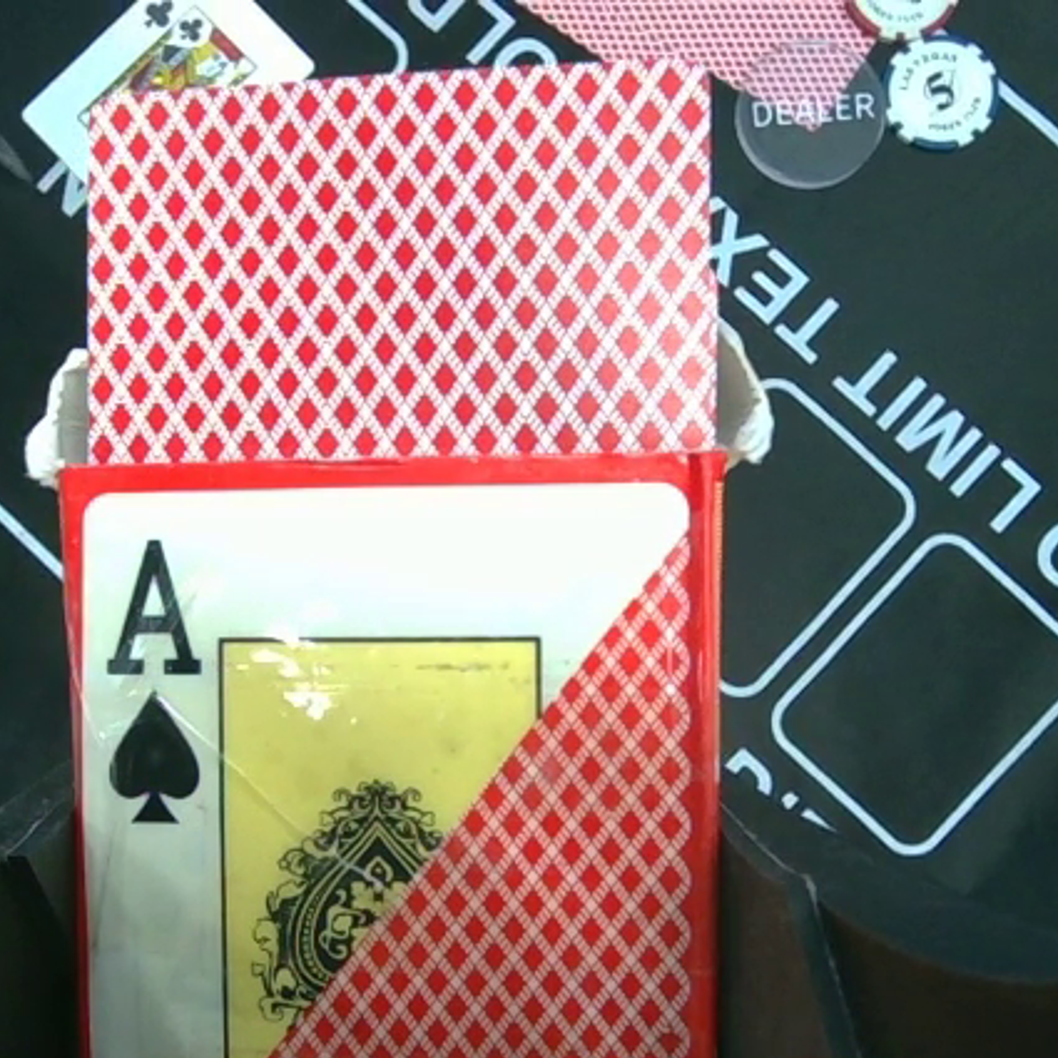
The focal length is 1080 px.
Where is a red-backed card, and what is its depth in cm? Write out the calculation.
Position in the image: (397, 646)
Opposite edges: (80, 825), (715, 825)
Apparent span = 715 - 80 = 635 px
Real span ≈ 6.2 cm
Distance = focal length · real span / apparent span = 1080 · 6.2 / 635 = 10.5 cm
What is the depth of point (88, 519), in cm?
10.8
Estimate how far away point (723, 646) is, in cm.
36.9
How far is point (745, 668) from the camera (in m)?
0.368
